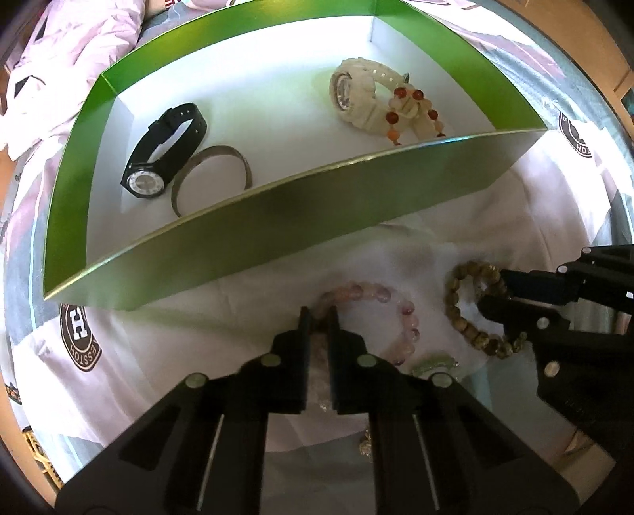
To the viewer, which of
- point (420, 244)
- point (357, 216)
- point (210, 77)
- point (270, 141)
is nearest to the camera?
point (357, 216)

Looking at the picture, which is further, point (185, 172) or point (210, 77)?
point (210, 77)

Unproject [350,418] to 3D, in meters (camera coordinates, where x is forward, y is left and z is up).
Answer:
(0.109, -0.018, -0.091)

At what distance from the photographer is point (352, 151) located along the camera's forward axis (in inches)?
5.86

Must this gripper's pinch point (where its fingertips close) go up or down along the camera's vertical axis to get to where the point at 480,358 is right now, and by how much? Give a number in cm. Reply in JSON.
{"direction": "down", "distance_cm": 3.0}

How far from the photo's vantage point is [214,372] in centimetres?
11.7

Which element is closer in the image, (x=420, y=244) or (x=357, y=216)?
(x=357, y=216)

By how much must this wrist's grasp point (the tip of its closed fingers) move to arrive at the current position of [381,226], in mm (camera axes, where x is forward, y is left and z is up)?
(4, -37, 49)

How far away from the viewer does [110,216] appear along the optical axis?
0.426ft

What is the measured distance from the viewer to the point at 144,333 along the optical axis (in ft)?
0.399

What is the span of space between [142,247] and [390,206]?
106mm

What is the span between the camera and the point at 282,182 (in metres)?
0.063

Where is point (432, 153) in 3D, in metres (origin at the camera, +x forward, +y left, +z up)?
(0.072, -0.039, 0.034)

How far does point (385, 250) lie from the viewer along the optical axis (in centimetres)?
13.1

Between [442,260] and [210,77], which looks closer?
[442,260]

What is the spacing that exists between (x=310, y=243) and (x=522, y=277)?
130mm

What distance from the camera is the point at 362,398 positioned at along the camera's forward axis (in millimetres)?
60

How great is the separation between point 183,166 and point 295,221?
4.30 inches

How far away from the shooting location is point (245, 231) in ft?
0.274

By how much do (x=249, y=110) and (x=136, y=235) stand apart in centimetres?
12.7

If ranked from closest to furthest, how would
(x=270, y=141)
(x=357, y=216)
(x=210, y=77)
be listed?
1. (x=357, y=216)
2. (x=270, y=141)
3. (x=210, y=77)

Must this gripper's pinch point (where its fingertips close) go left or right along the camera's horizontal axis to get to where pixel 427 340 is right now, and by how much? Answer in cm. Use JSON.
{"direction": "right", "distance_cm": 6.1}

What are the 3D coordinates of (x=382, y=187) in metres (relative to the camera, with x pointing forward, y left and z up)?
(0.087, -0.025, 0.024)

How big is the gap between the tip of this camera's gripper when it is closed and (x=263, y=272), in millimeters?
37

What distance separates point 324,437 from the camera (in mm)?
107

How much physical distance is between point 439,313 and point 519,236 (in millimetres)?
91

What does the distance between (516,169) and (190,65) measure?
30.5cm
